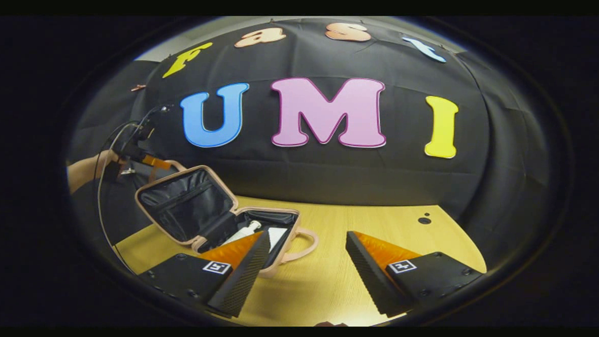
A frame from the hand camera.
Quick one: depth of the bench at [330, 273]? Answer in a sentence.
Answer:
From where the picture was taken, the bench at [330, 273] is about 28.1 centimeters away.
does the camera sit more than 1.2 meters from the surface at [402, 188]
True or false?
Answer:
False
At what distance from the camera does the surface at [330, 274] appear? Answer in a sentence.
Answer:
Measured from the camera, the surface at [330, 274] is 27.6 centimeters away.
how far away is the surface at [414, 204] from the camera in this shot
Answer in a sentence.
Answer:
The surface at [414, 204] sits 54.5 centimeters from the camera.
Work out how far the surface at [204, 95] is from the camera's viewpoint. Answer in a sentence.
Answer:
The surface at [204, 95] has a depth from the camera of 47.2 centimeters.
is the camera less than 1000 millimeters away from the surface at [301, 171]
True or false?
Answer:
True
